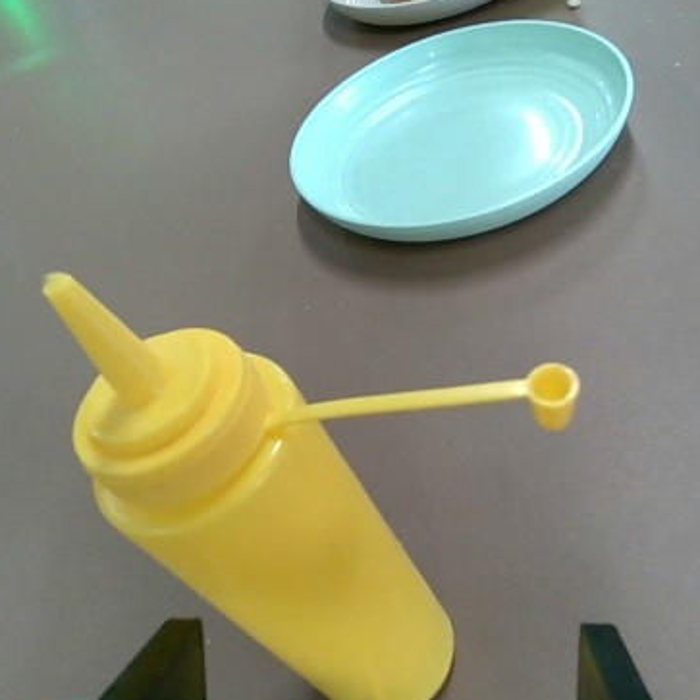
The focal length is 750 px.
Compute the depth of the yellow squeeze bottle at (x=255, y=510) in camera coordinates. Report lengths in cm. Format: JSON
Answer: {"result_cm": 14.7}
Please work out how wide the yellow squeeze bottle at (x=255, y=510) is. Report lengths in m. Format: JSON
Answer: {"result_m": 0.041}
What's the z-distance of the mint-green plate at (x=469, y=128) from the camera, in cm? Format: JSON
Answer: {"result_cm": 44.6}
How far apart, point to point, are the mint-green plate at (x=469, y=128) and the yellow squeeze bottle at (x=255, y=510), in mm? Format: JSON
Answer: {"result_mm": 350}
